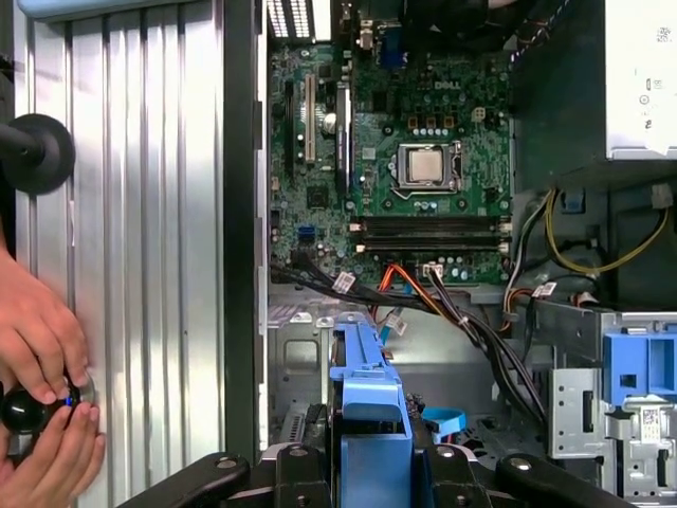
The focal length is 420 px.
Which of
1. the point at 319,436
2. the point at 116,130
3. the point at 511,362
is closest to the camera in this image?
the point at 319,436

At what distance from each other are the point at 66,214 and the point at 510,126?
1.561ft

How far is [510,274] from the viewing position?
418mm

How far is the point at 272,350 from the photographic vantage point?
1.425 ft

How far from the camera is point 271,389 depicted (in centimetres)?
43.3

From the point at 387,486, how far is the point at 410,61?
406 mm

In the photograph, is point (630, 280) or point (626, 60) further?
point (630, 280)

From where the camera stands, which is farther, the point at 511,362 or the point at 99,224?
the point at 99,224

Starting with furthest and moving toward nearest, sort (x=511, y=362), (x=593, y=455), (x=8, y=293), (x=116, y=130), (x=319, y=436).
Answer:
(x=116, y=130) > (x=8, y=293) > (x=511, y=362) > (x=593, y=455) > (x=319, y=436)

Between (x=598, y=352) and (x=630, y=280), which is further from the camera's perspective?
(x=630, y=280)

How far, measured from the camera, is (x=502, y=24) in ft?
1.101

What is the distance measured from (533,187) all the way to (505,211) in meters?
0.036

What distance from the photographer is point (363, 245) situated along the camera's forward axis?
16.06 inches

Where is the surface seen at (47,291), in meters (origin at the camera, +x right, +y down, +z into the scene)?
(-0.296, 0.033, 0.420)

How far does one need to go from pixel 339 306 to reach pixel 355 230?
0.252 feet

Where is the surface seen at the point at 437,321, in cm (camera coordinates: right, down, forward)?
(10.4, 6.6, 44.0)

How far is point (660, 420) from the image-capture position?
0.278 metres

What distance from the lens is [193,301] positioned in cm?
44.0

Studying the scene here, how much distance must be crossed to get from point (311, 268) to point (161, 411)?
23.8 centimetres

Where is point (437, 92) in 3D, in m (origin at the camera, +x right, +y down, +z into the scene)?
(0.100, -0.169, 0.423)

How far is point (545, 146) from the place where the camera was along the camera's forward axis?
14.56 inches

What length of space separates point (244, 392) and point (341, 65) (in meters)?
0.326

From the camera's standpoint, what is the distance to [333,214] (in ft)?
1.379
